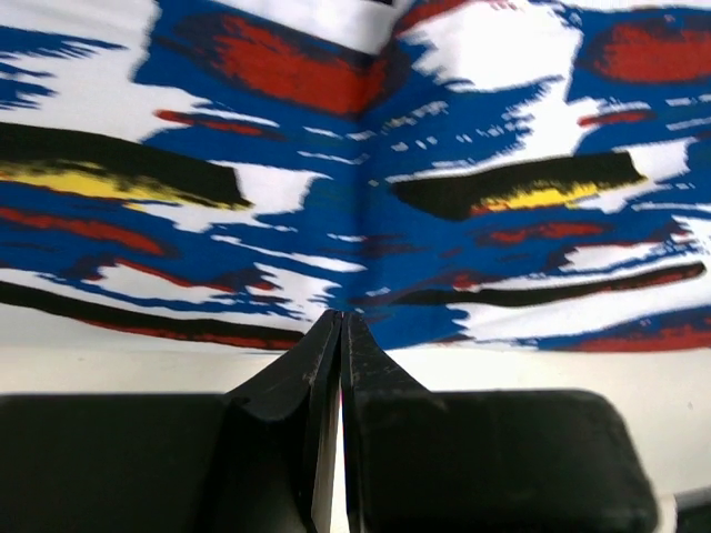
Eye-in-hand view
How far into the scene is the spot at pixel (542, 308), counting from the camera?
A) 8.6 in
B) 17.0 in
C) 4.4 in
A)

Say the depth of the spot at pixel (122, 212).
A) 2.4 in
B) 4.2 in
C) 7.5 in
C)

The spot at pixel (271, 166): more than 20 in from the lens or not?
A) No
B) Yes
A)

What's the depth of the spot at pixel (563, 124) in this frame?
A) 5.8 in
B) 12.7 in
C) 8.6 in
C)

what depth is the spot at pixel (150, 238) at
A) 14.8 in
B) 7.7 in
B)

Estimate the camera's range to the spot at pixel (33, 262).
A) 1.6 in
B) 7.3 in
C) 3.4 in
B)

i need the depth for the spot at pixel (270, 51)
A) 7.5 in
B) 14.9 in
A)

